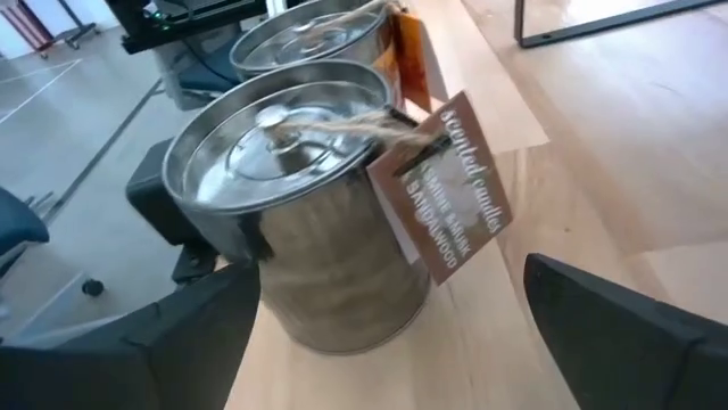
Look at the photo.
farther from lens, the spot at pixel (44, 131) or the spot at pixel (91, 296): the spot at pixel (44, 131)
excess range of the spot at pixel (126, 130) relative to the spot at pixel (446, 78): 2.21 m
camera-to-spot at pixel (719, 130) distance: 0.18 m
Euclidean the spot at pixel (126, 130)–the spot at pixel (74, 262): 1.21 m
